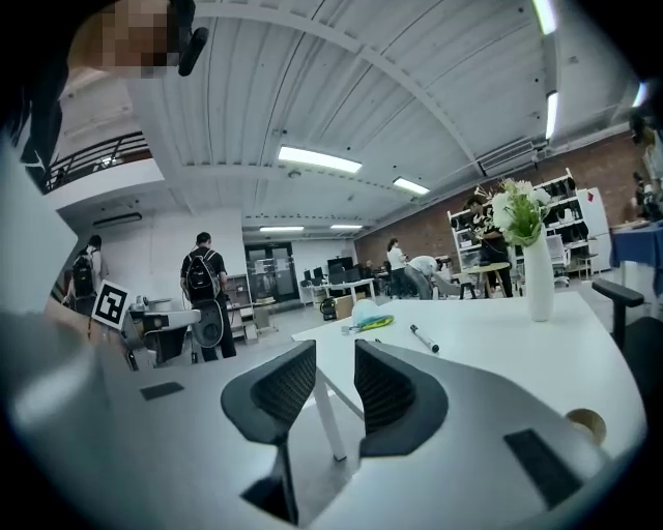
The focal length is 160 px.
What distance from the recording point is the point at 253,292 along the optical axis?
4.206 m

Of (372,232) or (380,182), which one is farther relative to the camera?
(372,232)

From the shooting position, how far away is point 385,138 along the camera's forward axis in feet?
6.409

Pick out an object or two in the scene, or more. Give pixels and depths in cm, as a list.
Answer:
- pouch [368, 317]: 52.6 cm

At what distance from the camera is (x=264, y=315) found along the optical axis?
138.00 inches

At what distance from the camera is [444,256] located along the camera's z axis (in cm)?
378.5

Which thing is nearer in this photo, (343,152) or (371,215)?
(343,152)

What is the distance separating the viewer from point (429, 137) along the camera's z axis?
1.898 m

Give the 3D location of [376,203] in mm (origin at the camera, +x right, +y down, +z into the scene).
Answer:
(1263, -1781, 4330)

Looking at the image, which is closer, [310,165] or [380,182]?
[310,165]

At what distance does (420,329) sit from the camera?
15.69 inches

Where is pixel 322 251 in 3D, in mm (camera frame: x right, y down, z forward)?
(-336, -414, 4902)

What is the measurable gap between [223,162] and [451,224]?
4.758 metres

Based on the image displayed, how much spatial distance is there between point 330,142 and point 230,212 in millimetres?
2477

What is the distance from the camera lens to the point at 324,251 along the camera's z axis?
493.5cm

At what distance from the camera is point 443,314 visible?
0.459 metres

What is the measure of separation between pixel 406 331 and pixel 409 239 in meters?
5.130

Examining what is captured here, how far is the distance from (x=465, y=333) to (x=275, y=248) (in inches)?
192.51
